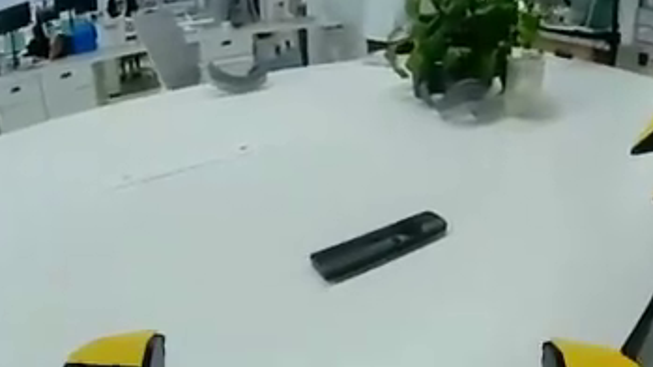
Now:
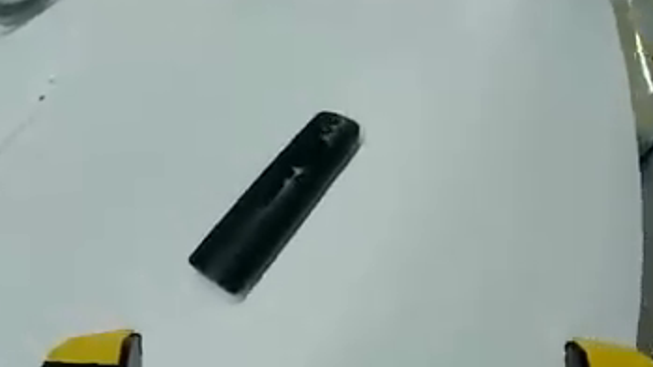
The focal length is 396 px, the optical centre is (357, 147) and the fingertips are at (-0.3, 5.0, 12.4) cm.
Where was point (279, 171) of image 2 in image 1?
[387, 232]
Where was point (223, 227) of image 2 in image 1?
[341, 247]
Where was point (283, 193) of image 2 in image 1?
[384, 243]
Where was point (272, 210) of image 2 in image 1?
[374, 249]
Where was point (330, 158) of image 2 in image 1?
[422, 237]
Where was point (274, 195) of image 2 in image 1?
[378, 241]
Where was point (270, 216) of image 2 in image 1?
[372, 251]
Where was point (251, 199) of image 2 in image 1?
[363, 239]
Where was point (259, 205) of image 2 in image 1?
[367, 243]
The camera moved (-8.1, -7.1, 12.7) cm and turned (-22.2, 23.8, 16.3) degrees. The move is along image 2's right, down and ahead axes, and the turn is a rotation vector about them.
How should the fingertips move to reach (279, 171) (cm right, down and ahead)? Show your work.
Same point in image 1: (387, 232)
Lens distortion: small
Without the rotation = (387, 232) rotated by (22.2, -23.8, -16.3) degrees = (219, 89)
Disparity in y = 89 - 171 = -82 px
Pixels from centre = 89 - 147 = -58 px
Depth = (focal length * move down - pixels from centre * move ahead) / disparity = (396 * (-7.1) - (-58) * 12.7) / (-82) = (-2811.6 - (-736.6)) / (-82) = -2075 / (-82) = 25.3 cm
Right of the camera = (x - centre x) * depth / focal length = (279 - 357) * 25.3 / 396 = -5.0 cm
Down from the camera = (y - centre y) * depth / focal length = (171 - 147) * 25.3 / 396 = 1.5 cm
Offset = (right, down, depth) - fingertips = (-5.0, 1.5, 25.3) - (-0.3, 5.0, 12.4) = (-4.7, -3.5, 12.9) cm
Between the fingers? no
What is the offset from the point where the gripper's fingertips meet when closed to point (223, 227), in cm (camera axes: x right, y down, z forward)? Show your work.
Same point in image 1: (341, 247)
Lens distortion: small
Without the rotation = (341, 247) rotated by (22.2, -23.8, -16.3) degrees = (175, 119)
Disparity in y = 119 - 227 = -108 px
Pixels from centre = 119 - 147 = -28 px
Depth = (focal length * move down - pixels from centre * move ahead) / disparity = (396 * (-7.1) - (-28) * 12.7) / (-108) = (-2811.6 - (-355.6)) / (-108) = -2456 / (-108) = 22.7 cm
Right of the camera ≈ -8.1 cm
Down from the camera ≈ 4.9 cm
Offset = (right, down, depth) - fingertips = (-8.1, 4.9, 22.7) - (-0.3, 5.0, 12.4) = (-7.8, -0.1, 10.3) cm
Between the fingers? no
